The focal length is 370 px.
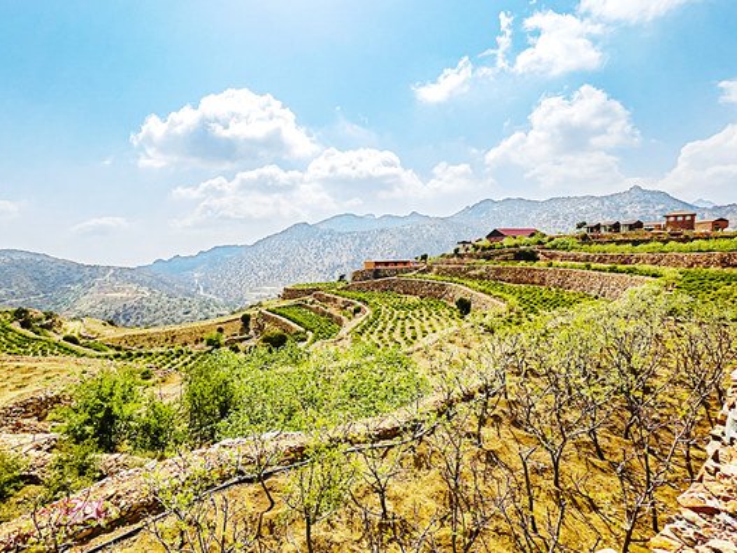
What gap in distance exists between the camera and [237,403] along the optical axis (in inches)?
630

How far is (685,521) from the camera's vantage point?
5.54 metres

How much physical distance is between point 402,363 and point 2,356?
43.6 metres

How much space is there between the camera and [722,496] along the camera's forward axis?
19.3ft

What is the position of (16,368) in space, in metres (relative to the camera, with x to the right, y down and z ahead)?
(-32.48, 8.56, 32.35)

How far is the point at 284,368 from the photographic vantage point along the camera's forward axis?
16.7 metres

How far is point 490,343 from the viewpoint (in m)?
15.4

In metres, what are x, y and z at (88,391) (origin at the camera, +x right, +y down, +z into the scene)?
(-11.83, 4.87, 15.04)

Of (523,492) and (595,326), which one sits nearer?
(523,492)

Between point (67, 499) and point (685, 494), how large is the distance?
11891 millimetres

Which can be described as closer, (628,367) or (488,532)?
(488,532)

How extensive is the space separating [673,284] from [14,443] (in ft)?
157

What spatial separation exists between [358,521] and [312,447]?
2030 mm

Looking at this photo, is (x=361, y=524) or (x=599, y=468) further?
(x=599, y=468)

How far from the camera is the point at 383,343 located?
39.3 metres

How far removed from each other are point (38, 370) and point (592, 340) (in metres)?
43.6

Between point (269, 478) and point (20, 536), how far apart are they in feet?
16.6

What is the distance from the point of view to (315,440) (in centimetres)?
797

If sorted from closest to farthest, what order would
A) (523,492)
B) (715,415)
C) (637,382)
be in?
(523,492) < (637,382) < (715,415)

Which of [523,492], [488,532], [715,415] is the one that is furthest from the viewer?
[715,415]

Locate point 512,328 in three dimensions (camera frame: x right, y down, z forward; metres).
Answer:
(6.32, 2.33, 17.02)

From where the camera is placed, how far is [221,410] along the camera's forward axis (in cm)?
1601

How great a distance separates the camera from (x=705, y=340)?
46.7 ft
